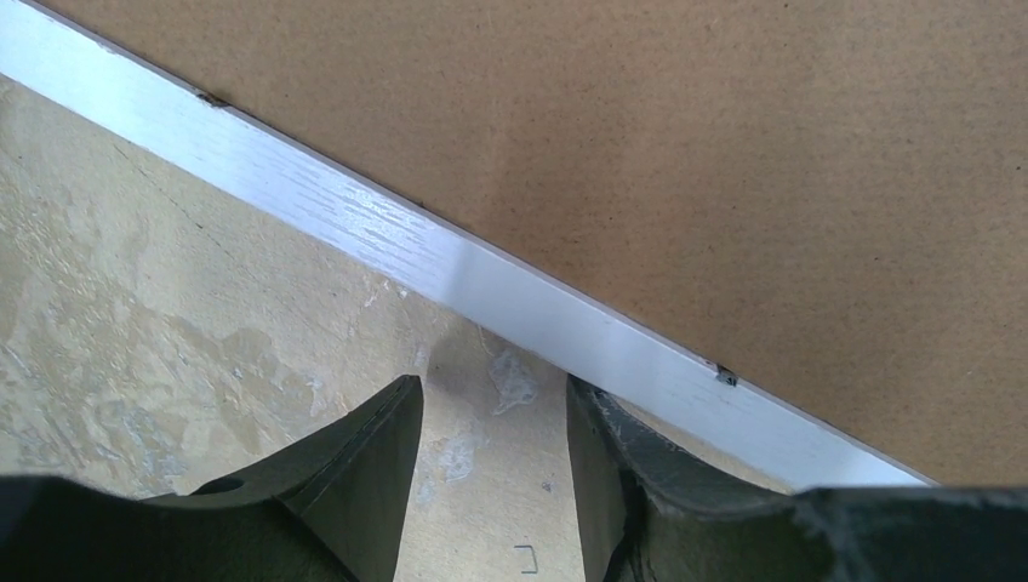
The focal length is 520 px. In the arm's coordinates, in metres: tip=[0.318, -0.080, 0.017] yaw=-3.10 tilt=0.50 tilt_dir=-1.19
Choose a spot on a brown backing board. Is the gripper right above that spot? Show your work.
Brown backing board: pixel (743, 160)
Going straight down, the gripper lands at: (498, 374)
Gap right in the picture ~ 0.059 m
Gap up in the picture ~ 0.063 m
Picture right, in the arm's axes = (cos(yaw), sin(yaw)) = (cos(-3.10), sin(-3.10)) = (-0.999, -0.042)
Picture up, in the arm's axes = (-sin(yaw), cos(yaw)) = (0.042, -0.999)
Move = gap right * picture right + gap up * picture up = 0.059 * (-0.999, -0.042) + 0.063 * (0.042, -0.999) = (-0.056, -0.065) m
Target = tip + move = (0.318, -0.080) + (-0.056, -0.065) = (0.262, -0.145) m
Length of the move = sqrt((-0.056)**2 + (-0.065)**2) = 0.086 m
Lined up (within 0.02 m)? 0.086 >= 0.02, so no
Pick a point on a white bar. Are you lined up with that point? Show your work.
White bar: pixel (58, 60)
Going straight down, the gripper lands at: (498, 374)
Gap right in the picture ~ -0.115 m
Gap up in the picture ~ 0.085 m
Picture right, in the arm's axes = (cos(yaw), sin(yaw)) = (cos(-3.10), sin(-3.10)) = (-0.999, -0.042)
Picture up, in the arm's axes = (-sin(yaw), cos(yaw)) = (0.042, -0.999)
Move = gap right * picture right + gap up * picture up = -0.115 * (-0.999, -0.042) + 0.085 * (0.042, -0.999) = (0.118, -0.080) m
Target = tip + move = (0.318, -0.080) + (0.118, -0.080) = (0.436, -0.160) m
Length of the move = sqrt(0.118**2 + (-0.080)**2) = 0.143 m
Lined up (within 0.02 m)? 0.143 >= 0.02, so no
